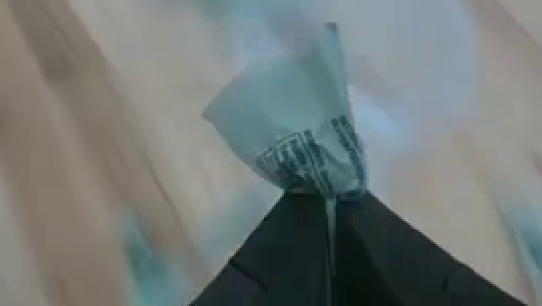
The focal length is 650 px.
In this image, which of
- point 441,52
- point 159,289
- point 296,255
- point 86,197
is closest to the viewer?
point 296,255

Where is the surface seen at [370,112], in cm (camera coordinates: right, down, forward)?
(5.5, -2.3, 35.7)

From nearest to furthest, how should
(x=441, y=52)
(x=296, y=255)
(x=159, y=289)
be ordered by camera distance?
1. (x=296, y=255)
2. (x=159, y=289)
3. (x=441, y=52)

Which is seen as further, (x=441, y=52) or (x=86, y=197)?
(x=441, y=52)

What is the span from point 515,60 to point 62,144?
0.262 m

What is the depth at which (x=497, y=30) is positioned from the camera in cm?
37.7

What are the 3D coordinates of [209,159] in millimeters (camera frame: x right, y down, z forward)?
(-34, 3, 351)

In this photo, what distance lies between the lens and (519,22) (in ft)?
1.240

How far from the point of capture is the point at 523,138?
348mm

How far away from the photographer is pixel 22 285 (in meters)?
0.329

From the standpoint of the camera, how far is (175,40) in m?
0.386

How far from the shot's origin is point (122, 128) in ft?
1.189

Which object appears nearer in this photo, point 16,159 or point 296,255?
point 296,255

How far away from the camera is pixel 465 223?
33.0cm

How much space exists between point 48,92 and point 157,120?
0.070 meters

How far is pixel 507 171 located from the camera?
13.39 inches

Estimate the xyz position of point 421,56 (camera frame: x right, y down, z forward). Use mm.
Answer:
(88, -56, 372)

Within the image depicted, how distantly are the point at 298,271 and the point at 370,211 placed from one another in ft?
0.077

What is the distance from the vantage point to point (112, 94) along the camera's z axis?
0.372 m

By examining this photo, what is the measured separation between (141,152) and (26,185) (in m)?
0.065

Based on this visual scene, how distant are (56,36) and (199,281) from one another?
0.589 ft

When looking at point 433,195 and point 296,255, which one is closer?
point 296,255

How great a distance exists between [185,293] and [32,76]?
0.164 m
